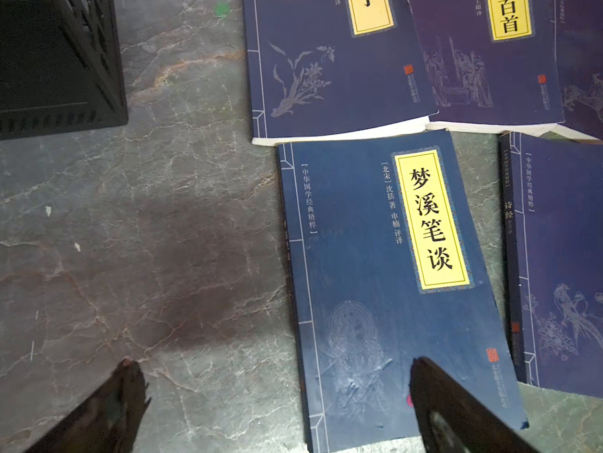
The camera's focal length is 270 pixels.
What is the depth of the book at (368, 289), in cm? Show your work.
Actual size ≈ 13.5 cm
Edges: (294, 300), (487, 274)
Size in pixels = sqrt((487 - 294)^2 + (300 - 274)^2) = 195 px
Distance from the camera = focal length * actual size / size in pixels = 270 * 13.5 / 195 = 18.7 cm
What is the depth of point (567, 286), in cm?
20.7
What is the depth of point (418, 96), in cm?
19.3
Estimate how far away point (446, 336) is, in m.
0.18
